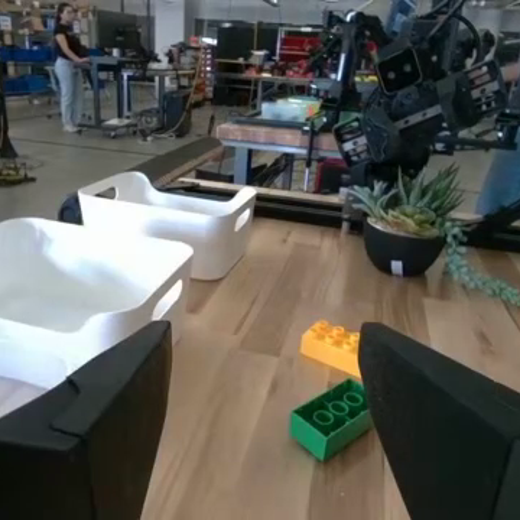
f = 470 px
Q: I'm trying to aim at the green block at (330, 421) — tell me the sideways and up/down shift.
1) 5.5 cm left, 14.9 cm down 2) 5.5 cm right, 14.9 cm down 3) 5.5 cm right, 14.9 cm up 4) 5.5 cm left, 14.9 cm up
A: 2) 5.5 cm right, 14.9 cm down
Q: Would moving the gripper 10 cm in its pointing direction leave it still before the green block at (330, 421)?
1) Yes 2) No
A: 1) Yes
